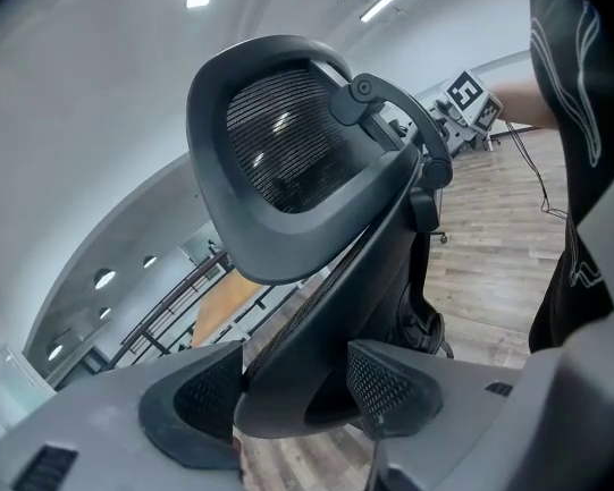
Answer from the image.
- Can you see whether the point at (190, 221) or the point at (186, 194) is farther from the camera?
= point at (190, 221)
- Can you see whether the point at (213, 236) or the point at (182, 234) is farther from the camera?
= point at (213, 236)
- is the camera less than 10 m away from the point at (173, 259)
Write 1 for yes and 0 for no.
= 1
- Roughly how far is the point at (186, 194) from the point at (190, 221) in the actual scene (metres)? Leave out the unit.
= 1.35
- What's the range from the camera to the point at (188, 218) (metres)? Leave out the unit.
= 5.39
